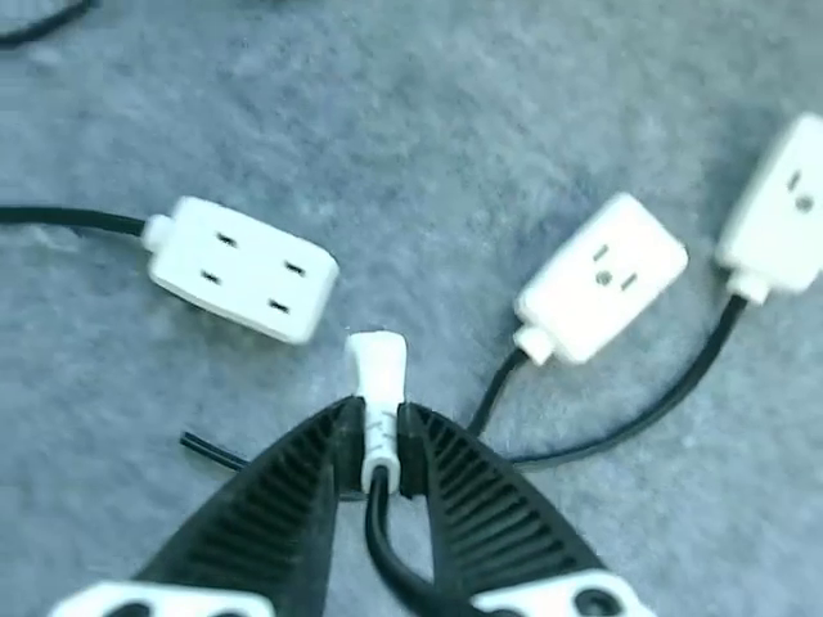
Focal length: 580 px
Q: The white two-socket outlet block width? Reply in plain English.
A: Approximately 3.0 cm.
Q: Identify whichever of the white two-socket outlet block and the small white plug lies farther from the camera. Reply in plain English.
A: The white two-socket outlet block, I'd say.
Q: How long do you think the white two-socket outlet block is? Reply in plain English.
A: I'd say 5.9 cm.
